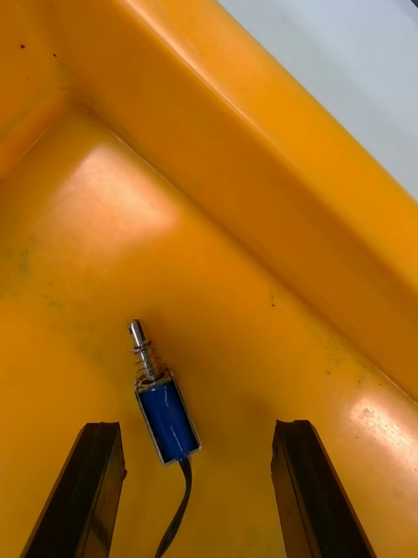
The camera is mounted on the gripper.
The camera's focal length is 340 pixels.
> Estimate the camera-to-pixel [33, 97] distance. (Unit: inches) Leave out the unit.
4.3
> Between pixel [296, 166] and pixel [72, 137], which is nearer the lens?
pixel [296, 166]
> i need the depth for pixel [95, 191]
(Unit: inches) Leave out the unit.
5.1
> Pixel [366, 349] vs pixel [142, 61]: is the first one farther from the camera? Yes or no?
Yes.
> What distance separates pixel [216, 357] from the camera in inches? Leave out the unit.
5.3
